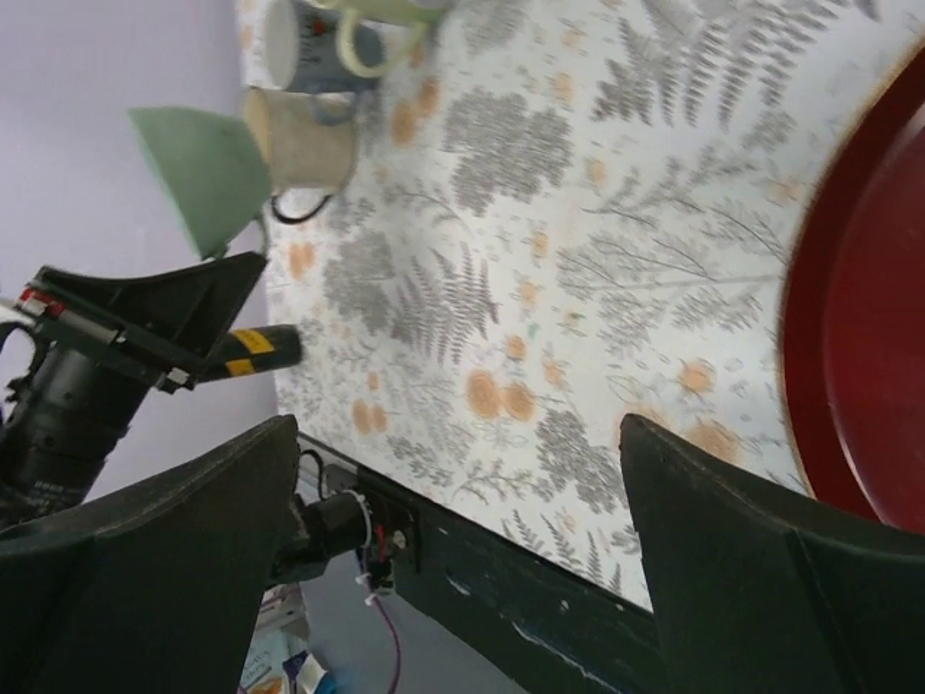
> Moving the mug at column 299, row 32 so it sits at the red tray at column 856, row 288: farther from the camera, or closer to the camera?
closer
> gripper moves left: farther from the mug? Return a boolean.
false
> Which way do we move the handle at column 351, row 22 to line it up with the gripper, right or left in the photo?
right
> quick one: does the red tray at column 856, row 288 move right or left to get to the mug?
left
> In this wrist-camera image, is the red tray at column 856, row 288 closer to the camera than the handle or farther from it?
closer
